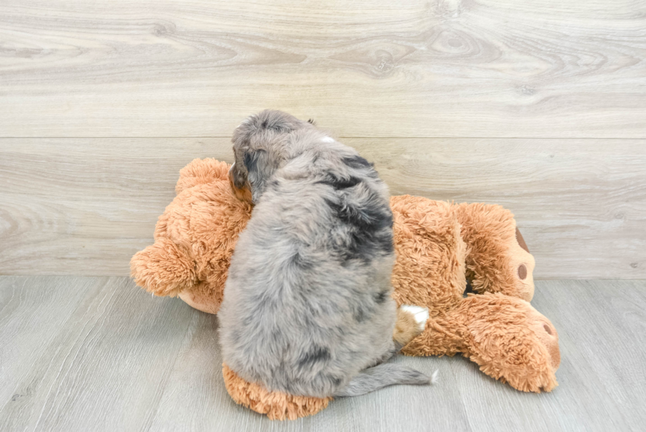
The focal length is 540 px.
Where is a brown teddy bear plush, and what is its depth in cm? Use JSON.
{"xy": [414, 281], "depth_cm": 58.8}
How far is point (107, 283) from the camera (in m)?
0.721
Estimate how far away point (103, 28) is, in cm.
60.8
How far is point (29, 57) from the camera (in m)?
0.622
